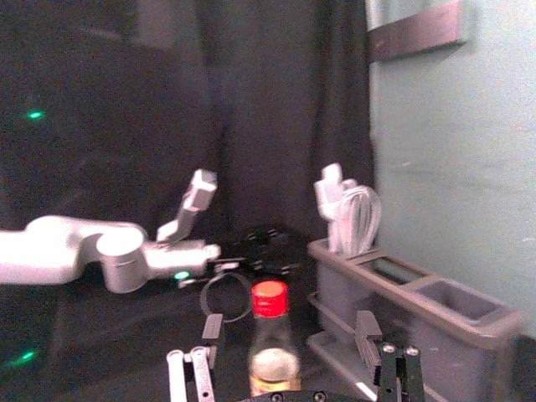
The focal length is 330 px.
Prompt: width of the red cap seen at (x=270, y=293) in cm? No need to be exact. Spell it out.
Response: three centimetres

